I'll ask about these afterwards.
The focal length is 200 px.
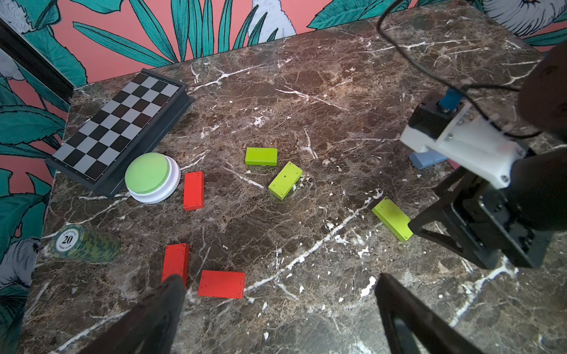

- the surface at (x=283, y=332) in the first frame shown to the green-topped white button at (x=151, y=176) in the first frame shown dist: 30 centimeters
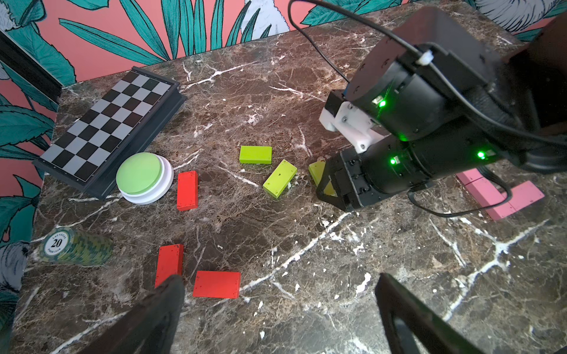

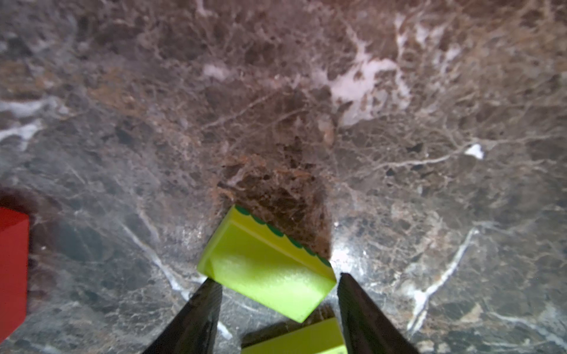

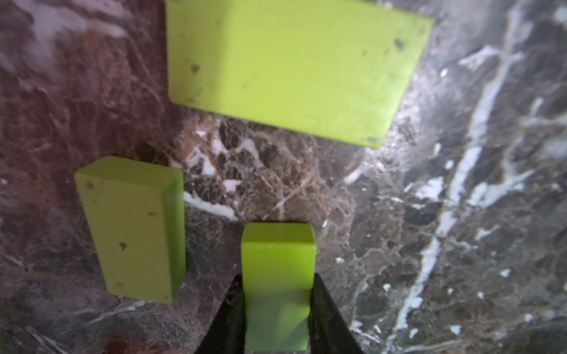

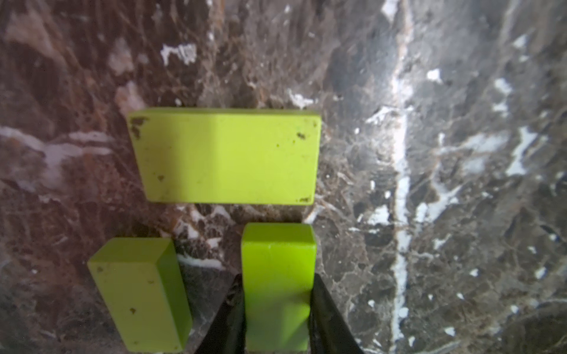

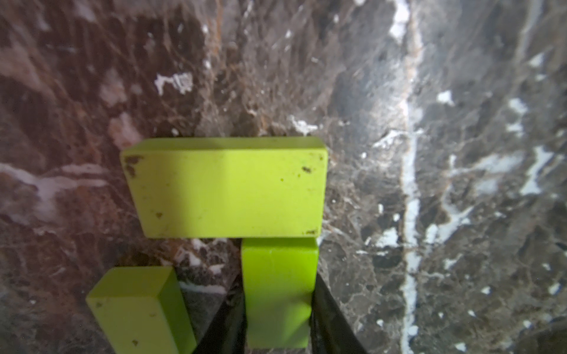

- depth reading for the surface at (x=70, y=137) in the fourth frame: 8 centimeters
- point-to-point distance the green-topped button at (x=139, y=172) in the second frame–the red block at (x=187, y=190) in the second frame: 8 centimeters
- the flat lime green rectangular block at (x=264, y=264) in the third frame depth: 9 centimeters
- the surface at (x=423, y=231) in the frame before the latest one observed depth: 9 centimeters
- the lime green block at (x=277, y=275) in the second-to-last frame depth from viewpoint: 8 centimeters
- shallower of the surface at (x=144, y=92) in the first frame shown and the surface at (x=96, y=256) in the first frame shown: the surface at (x=96, y=256) in the first frame shown
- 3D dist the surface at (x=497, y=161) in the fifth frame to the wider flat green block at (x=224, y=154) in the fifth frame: 11 centimeters
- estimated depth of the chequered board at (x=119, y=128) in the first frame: 37 centimeters
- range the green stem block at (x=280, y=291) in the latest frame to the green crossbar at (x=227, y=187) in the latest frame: 5 centimeters
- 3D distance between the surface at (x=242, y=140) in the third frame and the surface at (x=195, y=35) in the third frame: 4 centimeters
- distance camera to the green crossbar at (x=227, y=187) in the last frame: 6 centimeters
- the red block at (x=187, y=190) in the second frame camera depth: 33 centimeters
